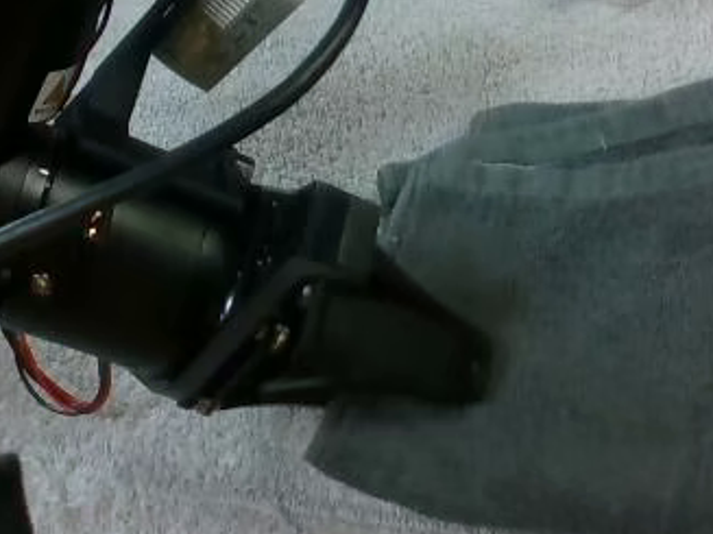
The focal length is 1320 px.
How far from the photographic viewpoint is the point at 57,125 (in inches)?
13.06

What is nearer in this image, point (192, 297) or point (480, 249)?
point (192, 297)

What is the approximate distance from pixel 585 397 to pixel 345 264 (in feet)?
0.371

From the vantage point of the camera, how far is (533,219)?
458mm

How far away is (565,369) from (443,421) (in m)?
0.043

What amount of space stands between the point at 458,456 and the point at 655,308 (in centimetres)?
8.0

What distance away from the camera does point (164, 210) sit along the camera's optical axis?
348 mm

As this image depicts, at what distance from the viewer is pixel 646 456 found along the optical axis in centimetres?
40.8

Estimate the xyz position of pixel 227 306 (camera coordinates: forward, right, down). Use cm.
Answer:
(35.6, -3.4, 1.0)

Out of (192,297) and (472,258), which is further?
(472,258)

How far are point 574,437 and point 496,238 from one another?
7.8 cm

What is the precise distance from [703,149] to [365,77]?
0.443 feet

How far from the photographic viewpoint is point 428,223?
0.472 meters

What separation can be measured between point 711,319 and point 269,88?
20.1cm

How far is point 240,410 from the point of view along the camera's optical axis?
18.40 inches

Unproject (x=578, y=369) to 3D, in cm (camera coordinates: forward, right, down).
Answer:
(42.9, 7.2, 3.3)

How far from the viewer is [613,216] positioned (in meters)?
0.447

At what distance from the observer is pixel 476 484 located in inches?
16.69

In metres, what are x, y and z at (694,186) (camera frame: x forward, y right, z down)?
(0.441, 0.113, -0.027)

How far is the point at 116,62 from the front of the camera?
0.360 m

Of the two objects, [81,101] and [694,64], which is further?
[694,64]
